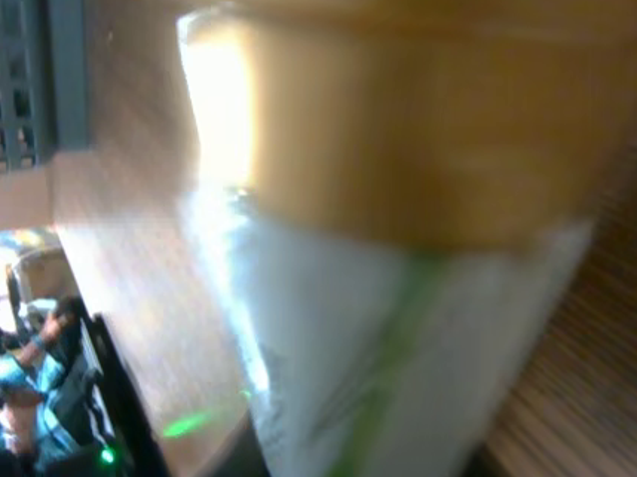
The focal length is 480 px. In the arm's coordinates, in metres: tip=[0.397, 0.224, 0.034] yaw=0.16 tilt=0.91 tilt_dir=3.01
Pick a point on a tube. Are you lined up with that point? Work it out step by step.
Tube: pixel (368, 342)
Spot straight below the gripper: (469, 344)
Gap right in the image ~ -0.023 m
Gap up in the image ~ -0.005 m
Image right, in the arm's axes = (cos(yaw), sin(yaw)) = (cos(0.16), sin(0.16)) = (0.987, 0.159)
Image up, in the arm's axes = (-sin(yaw), cos(yaw)) = (-0.159, 0.987)
Move = gap right * image right + gap up * image up = -0.023 * (0.987, 0.159) + (-0.005) * (-0.159, 0.987) = (-0.022, -0.009) m
Goal = tip + move = (0.397, 0.224) + (-0.022, -0.009) = (0.375, 0.215) m
Distance to move = sqrt((-0.022)**2 + (-0.009)**2) = 0.024 m
Lined up (within 0.02 m)? 0.024 >= 0.02, so no
